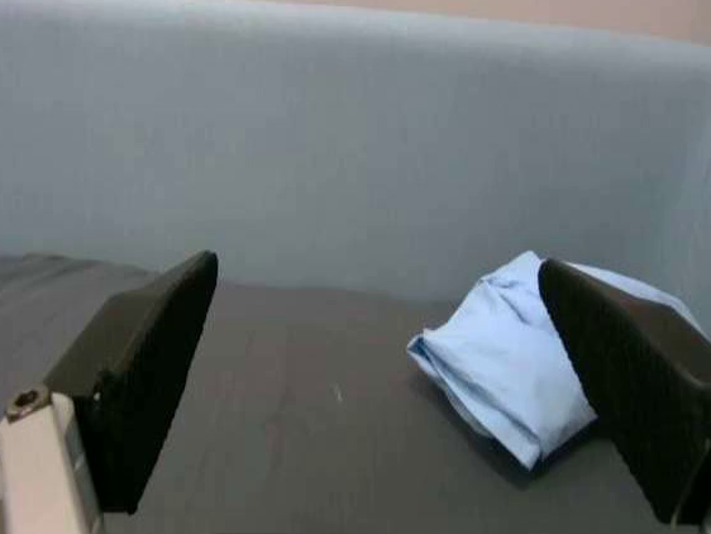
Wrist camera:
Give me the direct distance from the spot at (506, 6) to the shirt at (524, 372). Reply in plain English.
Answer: About 54.5 cm, straight-line.
